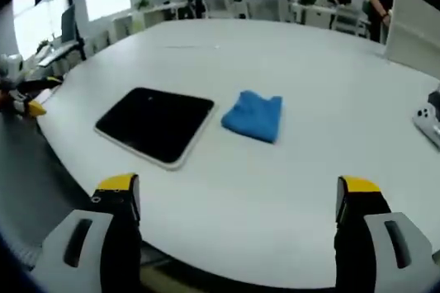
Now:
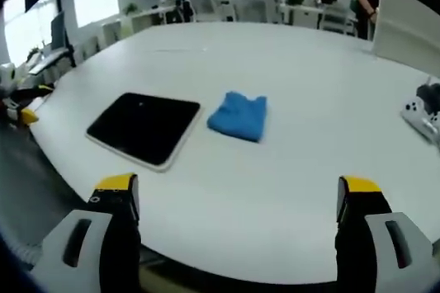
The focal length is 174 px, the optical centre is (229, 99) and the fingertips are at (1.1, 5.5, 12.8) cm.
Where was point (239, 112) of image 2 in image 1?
[254, 112]
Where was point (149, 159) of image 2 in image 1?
[160, 157]
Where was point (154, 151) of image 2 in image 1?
[166, 148]
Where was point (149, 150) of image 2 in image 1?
[161, 147]
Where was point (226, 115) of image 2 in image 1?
[240, 115]
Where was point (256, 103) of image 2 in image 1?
[271, 103]
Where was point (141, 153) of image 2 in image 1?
[152, 150]
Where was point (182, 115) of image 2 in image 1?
[195, 112]
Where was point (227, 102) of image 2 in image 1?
[241, 101]
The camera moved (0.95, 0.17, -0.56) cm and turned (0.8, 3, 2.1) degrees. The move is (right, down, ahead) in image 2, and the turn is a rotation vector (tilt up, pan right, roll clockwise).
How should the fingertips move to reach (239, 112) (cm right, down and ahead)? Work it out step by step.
Same point in image 1: (254, 112)
Lens distortion: small
Without the rotation = (254, 112) rotated by (-0.8, -3, -2.1) degrees = (245, 114)
Disparity in x = 245 - 239 = 6 px, too small to triangulate
Depth by eye ≈ 29.9 cm
Right of the camera = (x - centre x) * depth / focal length = (239 - 229) * 29.9 / 174 = 1.7 cm
Down from the camera = (y - centre y) * depth / focal length = (112 - 99) * 29.9 / 174 = 2.2 cm
From the fingertips = (right, down, depth) - fingertips = (1.7, 2.2, 29.9) - (1.1, 5.5, 12.8) = (0.6, -3.3, 17.1) cm
If I closed now, would that point be between the fingertips? no
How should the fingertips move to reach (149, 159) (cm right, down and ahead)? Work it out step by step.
Same point in image 1: (160, 157)
Lens distortion: too large to triangulate
Depth by eye ≈ 23.0 cm
Right of the camera ≈ -12.1 cm
Down from the camera ≈ 9.0 cm
From the fingertips = (right, down, depth) - fingertips = (-12.1, 9.0, 23.0) - (1.1, 5.5, 12.8) = (-13.2, 3.5, 10.2) cm
If I closed now, would that point be between the fingertips? no
